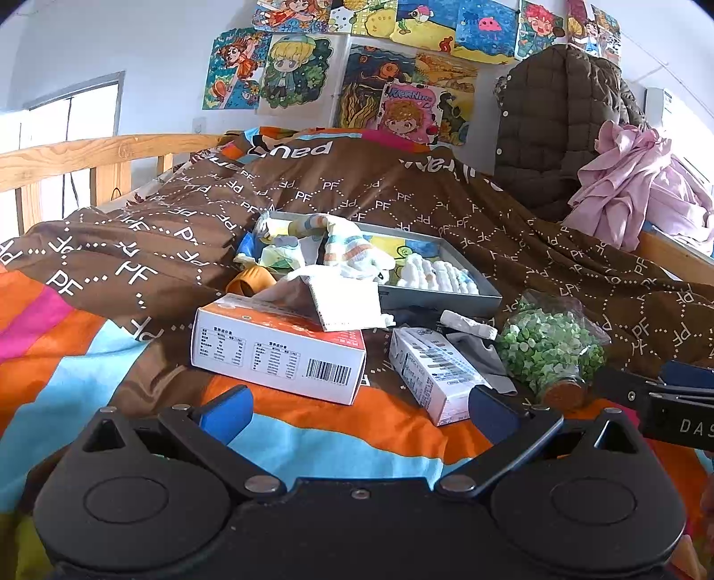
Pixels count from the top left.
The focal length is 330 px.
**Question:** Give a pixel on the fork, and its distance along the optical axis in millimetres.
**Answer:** Can't see any fork

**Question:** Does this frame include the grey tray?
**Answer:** Yes

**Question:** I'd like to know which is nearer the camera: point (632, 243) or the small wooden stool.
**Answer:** Small wooden stool not visible

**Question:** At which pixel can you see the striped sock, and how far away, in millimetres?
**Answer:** (353, 250), 446 mm

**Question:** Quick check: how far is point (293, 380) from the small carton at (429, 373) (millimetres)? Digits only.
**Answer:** 119

